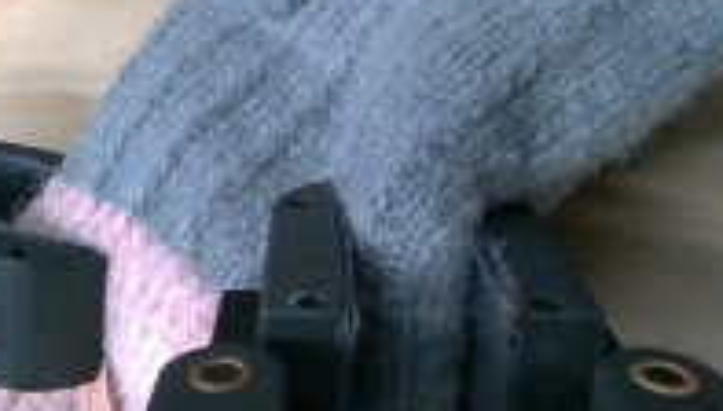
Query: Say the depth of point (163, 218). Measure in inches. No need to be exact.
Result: 4
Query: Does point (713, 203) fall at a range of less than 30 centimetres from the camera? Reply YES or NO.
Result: YES
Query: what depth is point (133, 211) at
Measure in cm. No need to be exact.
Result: 11
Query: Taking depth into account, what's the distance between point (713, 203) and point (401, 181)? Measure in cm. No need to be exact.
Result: 6
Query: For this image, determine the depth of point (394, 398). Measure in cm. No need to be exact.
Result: 9
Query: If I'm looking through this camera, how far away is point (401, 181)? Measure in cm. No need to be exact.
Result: 9
